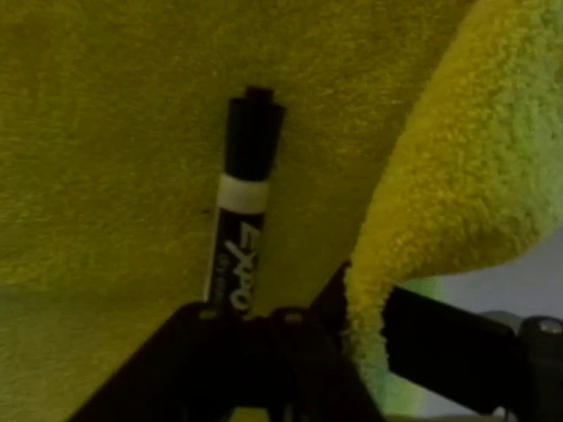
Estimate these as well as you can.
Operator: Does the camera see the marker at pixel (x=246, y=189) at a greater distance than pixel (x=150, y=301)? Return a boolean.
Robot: false
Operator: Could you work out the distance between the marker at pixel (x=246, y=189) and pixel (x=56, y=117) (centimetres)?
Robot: around 7.4 cm
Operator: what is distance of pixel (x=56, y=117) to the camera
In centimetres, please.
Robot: around 19.0 cm
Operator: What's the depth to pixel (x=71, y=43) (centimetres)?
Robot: around 18.0 cm
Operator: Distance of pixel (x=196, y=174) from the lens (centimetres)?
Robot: around 19.1 cm
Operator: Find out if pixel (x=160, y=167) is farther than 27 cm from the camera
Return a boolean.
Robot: false
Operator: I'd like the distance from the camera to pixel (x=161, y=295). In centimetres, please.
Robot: around 20.7 cm
